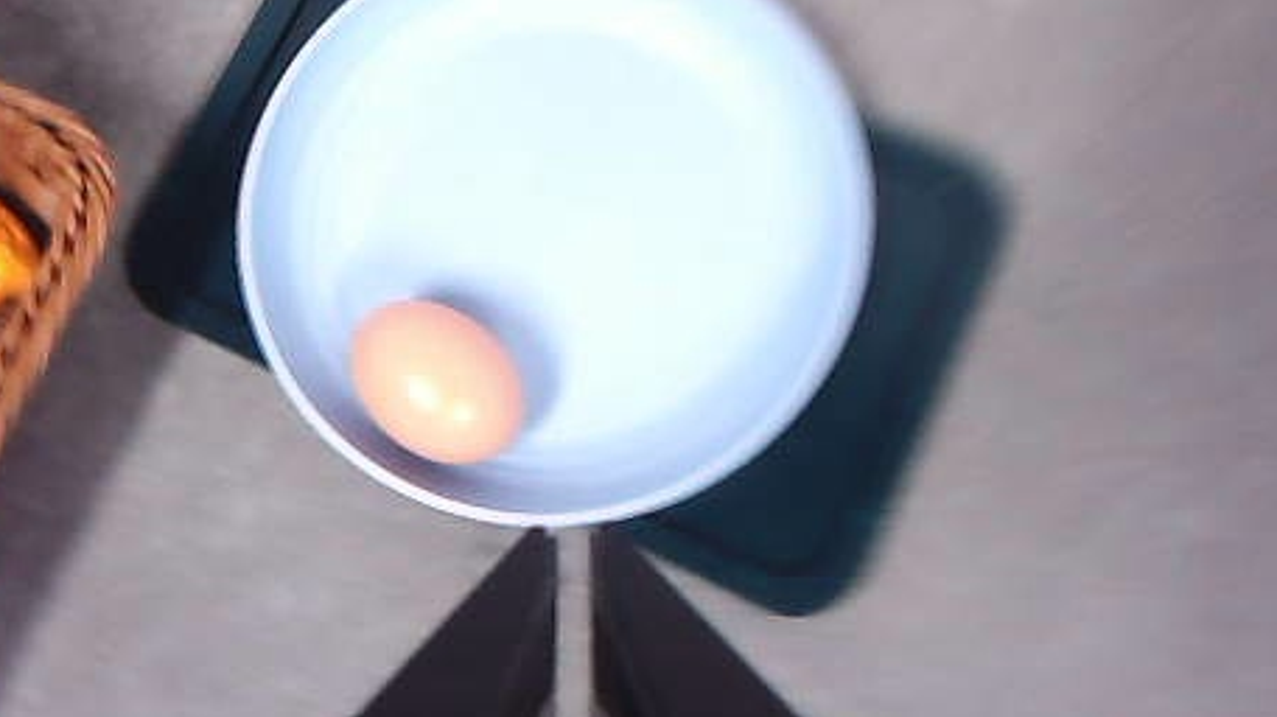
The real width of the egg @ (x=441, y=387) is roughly 50mm.
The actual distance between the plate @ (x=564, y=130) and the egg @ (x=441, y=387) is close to 106mm.
